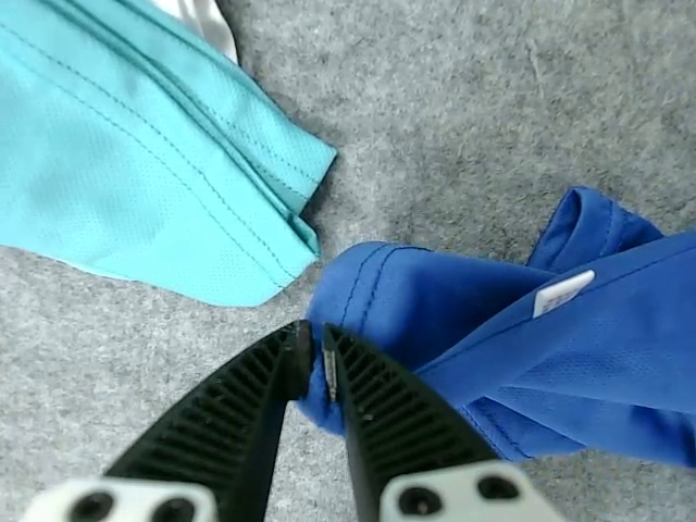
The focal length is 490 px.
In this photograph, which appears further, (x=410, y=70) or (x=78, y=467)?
(x=78, y=467)

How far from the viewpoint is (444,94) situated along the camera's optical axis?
0.16m

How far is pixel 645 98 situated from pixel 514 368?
0.10 m

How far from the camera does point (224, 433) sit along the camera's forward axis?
90 millimetres

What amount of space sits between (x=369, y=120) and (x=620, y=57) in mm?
82

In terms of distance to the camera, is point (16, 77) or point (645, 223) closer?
point (16, 77)

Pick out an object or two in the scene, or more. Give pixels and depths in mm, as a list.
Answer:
- teal shirt [129,152]: 148 mm

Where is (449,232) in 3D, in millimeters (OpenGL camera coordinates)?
(42, 8, -181)

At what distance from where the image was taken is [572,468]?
0.22m

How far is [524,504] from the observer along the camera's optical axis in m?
0.07

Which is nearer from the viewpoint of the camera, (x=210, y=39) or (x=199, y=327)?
(x=210, y=39)

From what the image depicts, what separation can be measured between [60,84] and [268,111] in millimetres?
57

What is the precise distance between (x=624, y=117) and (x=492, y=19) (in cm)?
5.6

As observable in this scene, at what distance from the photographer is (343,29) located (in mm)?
156

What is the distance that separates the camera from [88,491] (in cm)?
7.3

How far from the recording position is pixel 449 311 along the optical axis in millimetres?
147

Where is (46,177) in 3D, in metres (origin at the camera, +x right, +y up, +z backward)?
(-0.084, 0.022, -0.145)

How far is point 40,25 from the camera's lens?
0.12 meters
